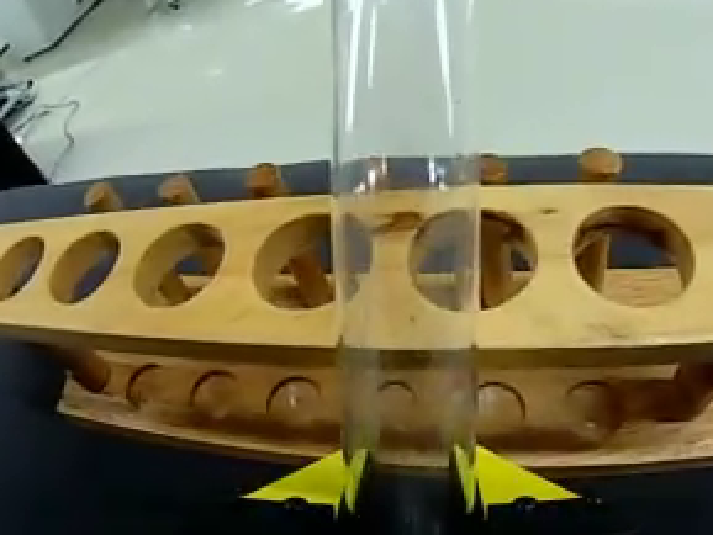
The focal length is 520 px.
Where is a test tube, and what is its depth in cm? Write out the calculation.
Pixel: (405, 181)
Endpoints: (339, 351), (472, 351)
Apparent size = 472 - 339 = 133 px
True size ≈ 2.2 cm
Distance = focal length * true size / apparent size = 520 * 2.2 / 133 = 8.6 cm
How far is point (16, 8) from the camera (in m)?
2.265
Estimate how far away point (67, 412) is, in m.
0.162
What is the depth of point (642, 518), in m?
0.129
